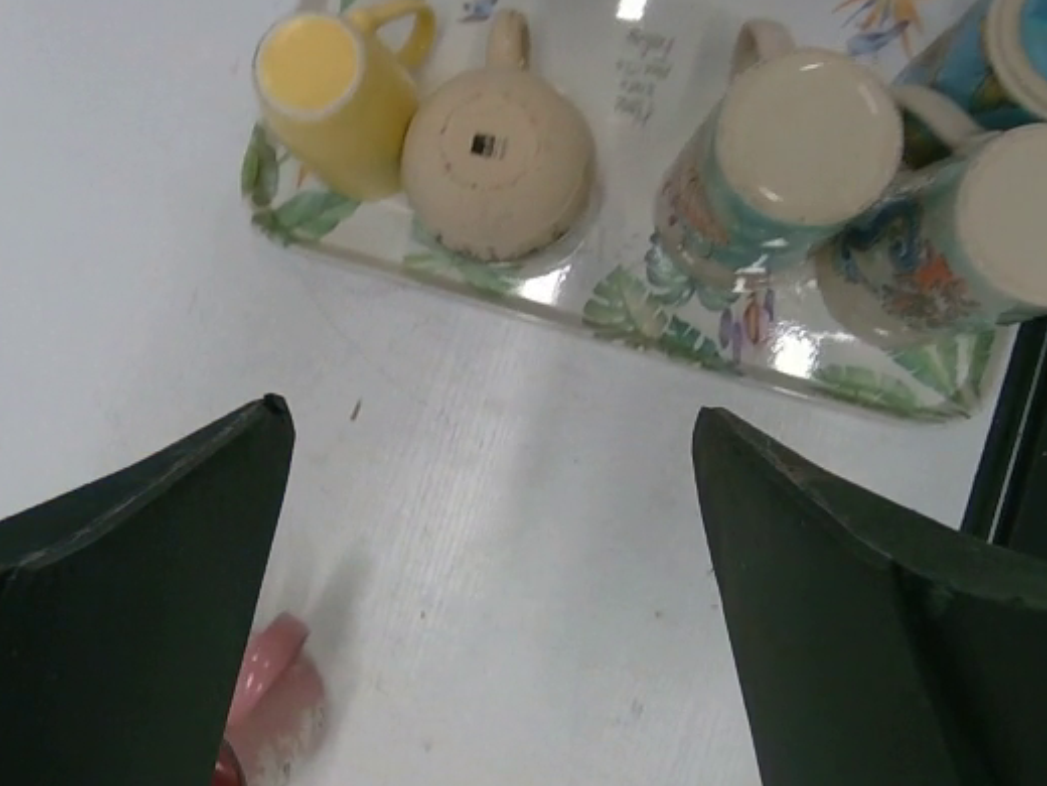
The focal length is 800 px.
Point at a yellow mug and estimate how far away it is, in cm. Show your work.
Pixel: (337, 91)
Endpoints: (315, 172), (352, 11)
Span in the image = sqrt((352 - 315)^2 + (172 - 11)^2) = 165 px
Real span ≈ 8.4 cm
Distance = focal length * real span / span in the image = 800 * 8.4 / 165 = 40.7 cm
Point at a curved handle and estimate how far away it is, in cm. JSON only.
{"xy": [510, 35], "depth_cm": 40.9}
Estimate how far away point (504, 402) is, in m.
0.461
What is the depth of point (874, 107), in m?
0.315
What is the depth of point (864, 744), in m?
0.076
